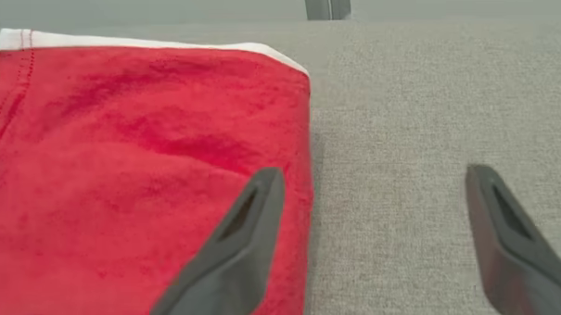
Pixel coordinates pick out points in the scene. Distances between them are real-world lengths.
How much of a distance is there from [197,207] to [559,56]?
274mm

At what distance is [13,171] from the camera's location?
0.683ft

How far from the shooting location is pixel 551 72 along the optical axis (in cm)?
28.7

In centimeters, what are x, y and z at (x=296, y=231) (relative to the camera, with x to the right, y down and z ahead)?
(0.7, 3.1, 19.1)

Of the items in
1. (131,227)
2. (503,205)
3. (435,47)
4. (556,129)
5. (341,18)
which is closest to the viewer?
(503,205)

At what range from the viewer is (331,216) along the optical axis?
0.223 m

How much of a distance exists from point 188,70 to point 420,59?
0.177 m

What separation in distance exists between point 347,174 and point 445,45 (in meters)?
0.159

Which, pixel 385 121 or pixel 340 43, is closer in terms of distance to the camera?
pixel 385 121

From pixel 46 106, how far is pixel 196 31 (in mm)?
217

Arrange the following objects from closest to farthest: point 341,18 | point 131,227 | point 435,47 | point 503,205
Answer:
1. point 503,205
2. point 131,227
3. point 435,47
4. point 341,18

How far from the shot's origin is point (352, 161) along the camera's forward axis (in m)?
0.248

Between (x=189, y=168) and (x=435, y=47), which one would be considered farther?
(x=435, y=47)

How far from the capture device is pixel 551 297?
0.223 feet

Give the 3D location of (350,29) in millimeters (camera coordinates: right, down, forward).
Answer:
(57, -106, 367)

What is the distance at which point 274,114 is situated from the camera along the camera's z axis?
21.3 centimetres

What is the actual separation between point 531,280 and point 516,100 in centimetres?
23.0

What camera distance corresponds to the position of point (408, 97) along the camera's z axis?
284 mm

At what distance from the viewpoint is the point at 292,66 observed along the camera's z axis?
0.231 m

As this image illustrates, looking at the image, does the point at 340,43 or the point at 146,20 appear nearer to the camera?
the point at 340,43

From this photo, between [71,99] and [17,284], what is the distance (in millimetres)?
86

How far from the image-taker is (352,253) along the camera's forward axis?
8.14 inches

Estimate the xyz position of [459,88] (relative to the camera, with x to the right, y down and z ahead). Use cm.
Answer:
(11.7, -4.6, 28.5)
